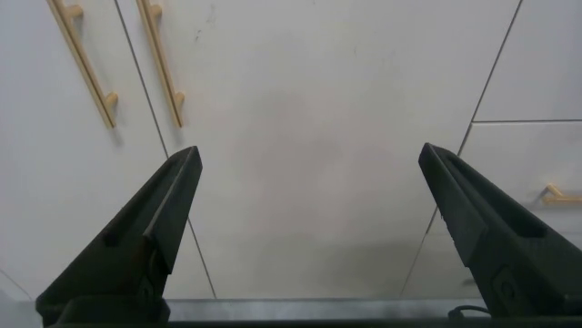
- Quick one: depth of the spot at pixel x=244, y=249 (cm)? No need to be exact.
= 54
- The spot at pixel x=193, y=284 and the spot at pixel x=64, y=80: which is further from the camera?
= spot at pixel x=193, y=284
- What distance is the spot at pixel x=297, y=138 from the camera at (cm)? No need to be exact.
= 38
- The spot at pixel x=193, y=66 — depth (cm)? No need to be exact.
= 32
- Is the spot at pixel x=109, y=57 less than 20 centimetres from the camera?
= Nope
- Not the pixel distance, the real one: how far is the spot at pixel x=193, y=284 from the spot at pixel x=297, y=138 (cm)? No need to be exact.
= 43
